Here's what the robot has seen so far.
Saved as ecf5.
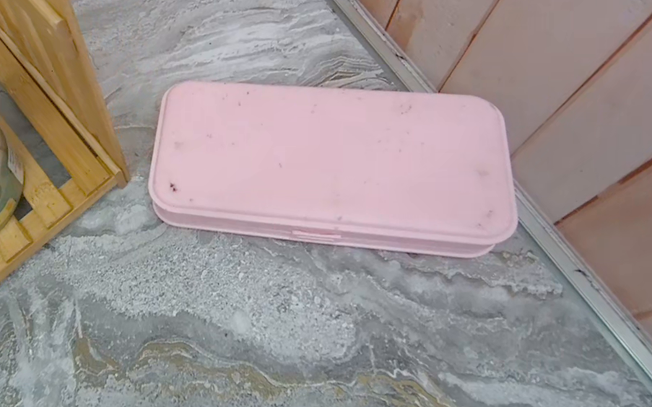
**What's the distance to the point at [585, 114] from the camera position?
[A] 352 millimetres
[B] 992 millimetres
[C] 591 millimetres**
A

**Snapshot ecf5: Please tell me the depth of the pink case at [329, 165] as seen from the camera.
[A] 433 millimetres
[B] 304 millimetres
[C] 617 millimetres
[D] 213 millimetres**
B

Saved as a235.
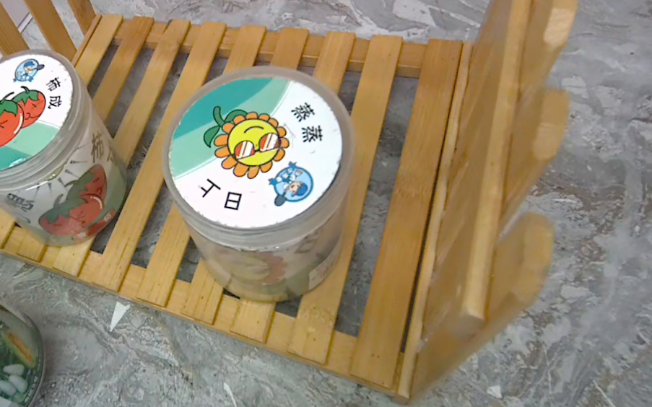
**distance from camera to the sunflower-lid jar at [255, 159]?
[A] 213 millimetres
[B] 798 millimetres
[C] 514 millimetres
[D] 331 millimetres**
A

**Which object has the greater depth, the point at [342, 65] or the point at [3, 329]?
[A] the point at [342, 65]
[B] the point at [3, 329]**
A

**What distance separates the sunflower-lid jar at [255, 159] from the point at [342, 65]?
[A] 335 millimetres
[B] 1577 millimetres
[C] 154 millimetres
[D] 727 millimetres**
C

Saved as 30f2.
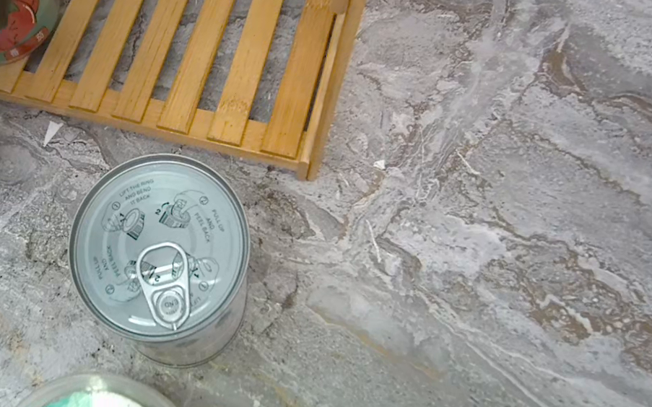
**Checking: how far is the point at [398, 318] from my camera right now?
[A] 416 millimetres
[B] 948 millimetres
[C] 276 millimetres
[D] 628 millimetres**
C

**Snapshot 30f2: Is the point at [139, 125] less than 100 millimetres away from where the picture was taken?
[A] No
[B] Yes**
A

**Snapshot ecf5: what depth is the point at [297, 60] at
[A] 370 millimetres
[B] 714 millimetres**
A

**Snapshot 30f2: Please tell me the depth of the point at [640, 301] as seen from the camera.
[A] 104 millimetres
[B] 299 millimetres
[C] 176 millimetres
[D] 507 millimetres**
B

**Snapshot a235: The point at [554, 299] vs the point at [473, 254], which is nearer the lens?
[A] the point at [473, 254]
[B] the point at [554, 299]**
A

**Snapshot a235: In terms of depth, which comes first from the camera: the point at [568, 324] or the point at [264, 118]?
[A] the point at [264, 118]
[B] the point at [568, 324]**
A

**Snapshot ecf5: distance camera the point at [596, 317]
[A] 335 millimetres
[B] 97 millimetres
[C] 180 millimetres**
A

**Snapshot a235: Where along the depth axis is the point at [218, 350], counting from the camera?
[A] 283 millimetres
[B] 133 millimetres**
A

